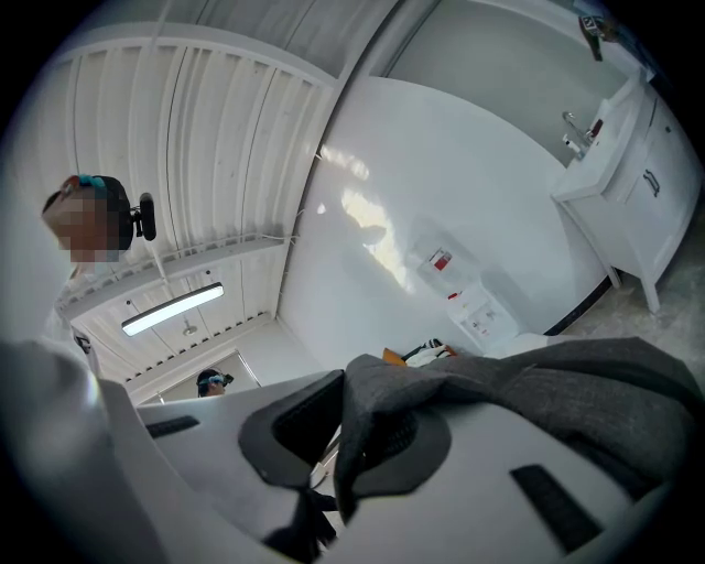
From the camera, how far is the surface at (419,217) (m)? Format: JSON
Answer: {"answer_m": 1.18}
From the camera, how far is the surface at (303,278) (m)? Format: JSON
Answer: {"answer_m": 2.41}
From the camera, how far is the surface at (270,266) (m)? Format: JSON
Answer: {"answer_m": 2.50}
From the camera, how far is the surface at (351,335) (m)? Format: JSON
Answer: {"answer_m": 2.15}
From the camera, how far is the surface at (382,291) (m)? Format: JSON
Answer: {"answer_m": 1.63}
